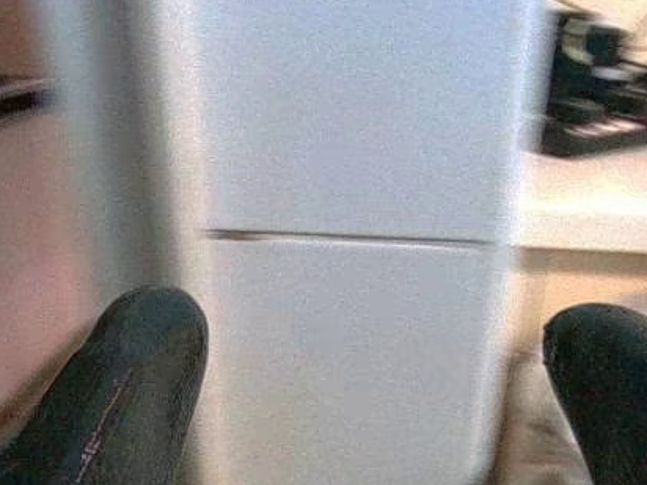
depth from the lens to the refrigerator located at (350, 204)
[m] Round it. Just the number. 0.27
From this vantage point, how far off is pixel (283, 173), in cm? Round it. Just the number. 27
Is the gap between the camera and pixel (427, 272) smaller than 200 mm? no
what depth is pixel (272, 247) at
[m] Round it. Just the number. 0.28
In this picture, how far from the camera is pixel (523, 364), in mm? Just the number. 352
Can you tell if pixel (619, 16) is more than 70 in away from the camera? no
